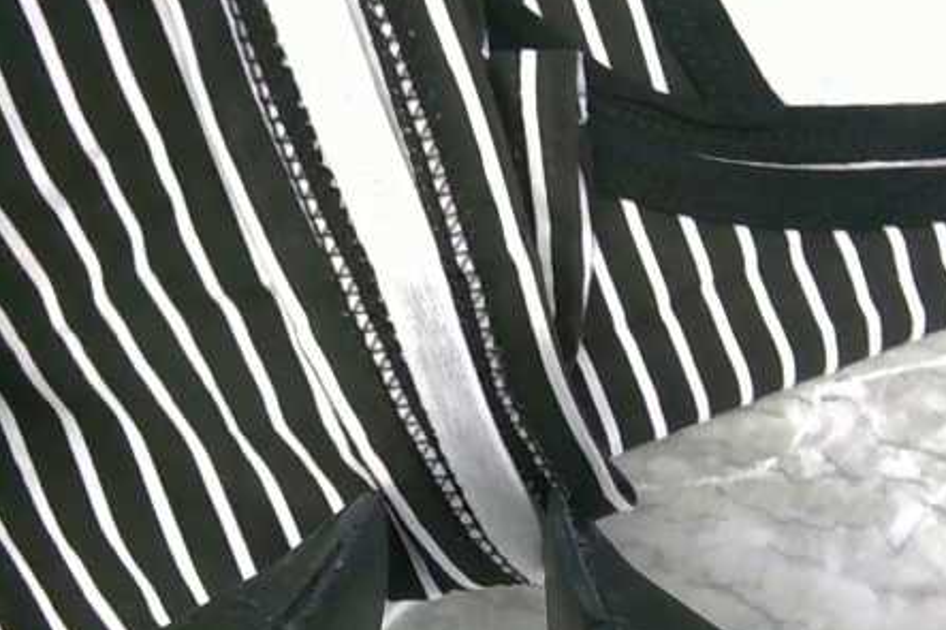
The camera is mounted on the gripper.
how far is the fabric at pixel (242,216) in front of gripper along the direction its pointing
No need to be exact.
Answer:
Roughly 0.04 m ahead of the tips.
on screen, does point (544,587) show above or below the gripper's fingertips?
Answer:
Point (544,587) appears below the gripper's fingertips in the frame.
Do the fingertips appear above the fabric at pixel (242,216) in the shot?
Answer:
No.
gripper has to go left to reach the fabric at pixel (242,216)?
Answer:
Yes
